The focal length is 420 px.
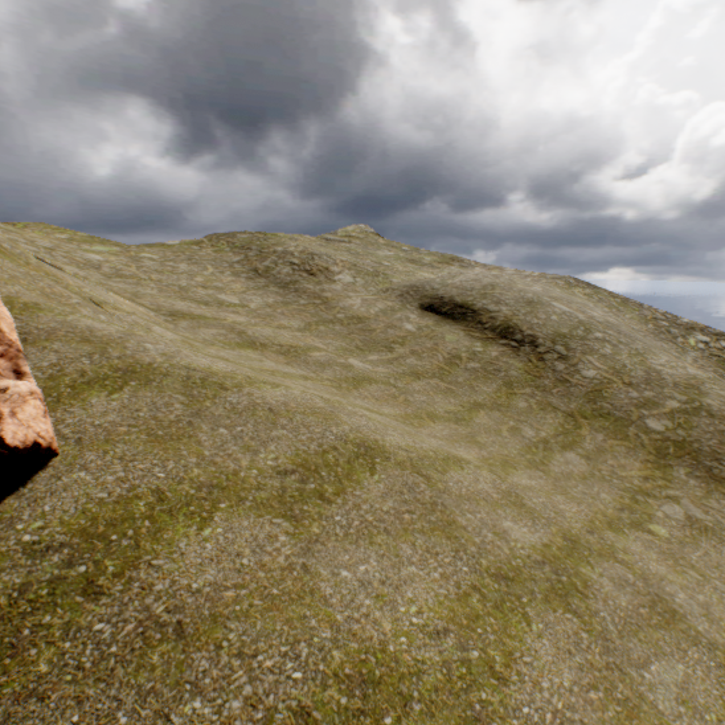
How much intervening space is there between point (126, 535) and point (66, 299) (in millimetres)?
8034

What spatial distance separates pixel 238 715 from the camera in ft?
12.1

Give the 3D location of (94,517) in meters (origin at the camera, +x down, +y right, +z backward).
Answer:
(1.81, -3.10, -5.06)

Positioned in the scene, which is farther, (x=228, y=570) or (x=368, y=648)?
(x=228, y=570)

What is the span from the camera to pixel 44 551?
15.3 ft

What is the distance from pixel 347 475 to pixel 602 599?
4912 millimetres

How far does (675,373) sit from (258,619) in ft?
75.3

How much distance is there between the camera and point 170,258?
28410 millimetres

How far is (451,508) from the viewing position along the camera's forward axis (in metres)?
7.48

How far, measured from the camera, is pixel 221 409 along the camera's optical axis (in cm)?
767

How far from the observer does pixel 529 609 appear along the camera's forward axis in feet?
19.7

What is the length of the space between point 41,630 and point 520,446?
1326cm

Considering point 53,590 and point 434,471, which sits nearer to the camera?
point 53,590

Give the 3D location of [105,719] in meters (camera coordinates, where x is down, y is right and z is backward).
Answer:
(2.96, -2.13, -3.60)

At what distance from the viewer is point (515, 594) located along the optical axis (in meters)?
6.17

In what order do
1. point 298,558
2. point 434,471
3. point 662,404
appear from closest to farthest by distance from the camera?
point 298,558, point 434,471, point 662,404

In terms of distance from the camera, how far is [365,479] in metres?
7.28

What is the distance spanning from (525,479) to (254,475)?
8146 millimetres

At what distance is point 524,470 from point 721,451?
8750 mm

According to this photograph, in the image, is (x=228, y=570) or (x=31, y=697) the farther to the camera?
(x=228, y=570)

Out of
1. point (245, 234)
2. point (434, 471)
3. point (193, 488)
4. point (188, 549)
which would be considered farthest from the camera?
point (245, 234)

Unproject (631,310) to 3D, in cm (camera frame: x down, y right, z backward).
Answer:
(-468, 2417, -3691)

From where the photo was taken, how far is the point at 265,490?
6.27 meters
